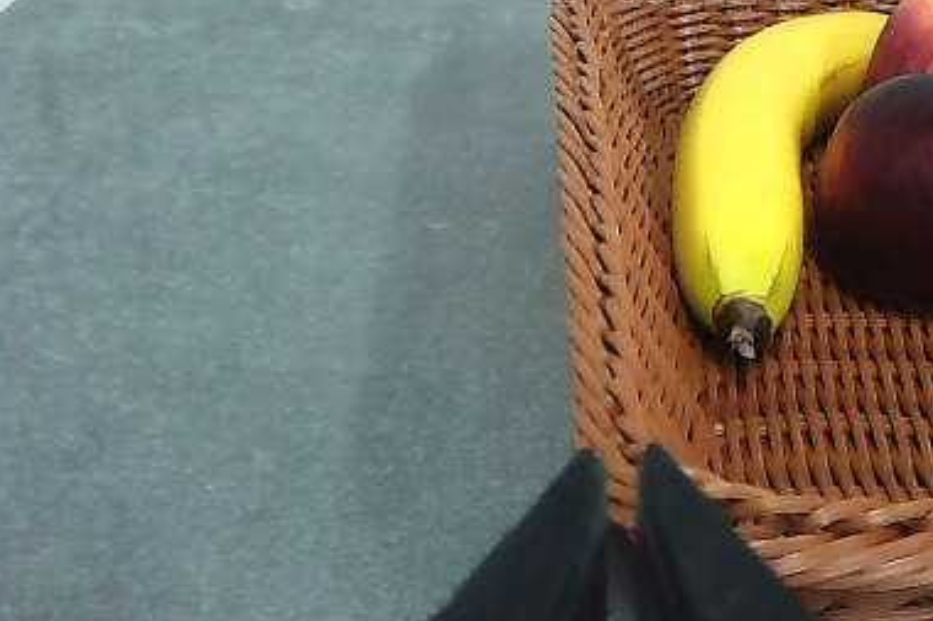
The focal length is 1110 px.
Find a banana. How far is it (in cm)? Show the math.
Position in the image: (782, 87)
Edges: (679, 141), (800, 182)
Size in pixels = sqrt((800 - 679)^2 + (182 - 141)^2) = 128 px
True size: about 3.7 cm
Distance from the camera = focal length * true size / size in pixels = 1110 * 3.7 / 128 = 32.1 cm
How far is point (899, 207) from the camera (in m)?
0.294
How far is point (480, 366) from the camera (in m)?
0.311
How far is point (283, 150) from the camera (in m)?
0.409
